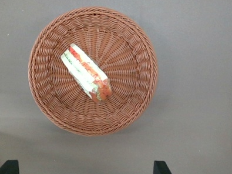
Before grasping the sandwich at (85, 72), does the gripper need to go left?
Yes
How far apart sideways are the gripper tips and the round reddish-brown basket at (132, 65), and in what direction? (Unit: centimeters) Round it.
8 centimeters right, roughly.
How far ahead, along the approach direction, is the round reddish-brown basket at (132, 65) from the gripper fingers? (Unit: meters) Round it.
Looks like 0.40 meters.
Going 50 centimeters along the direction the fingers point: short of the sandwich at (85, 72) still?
No
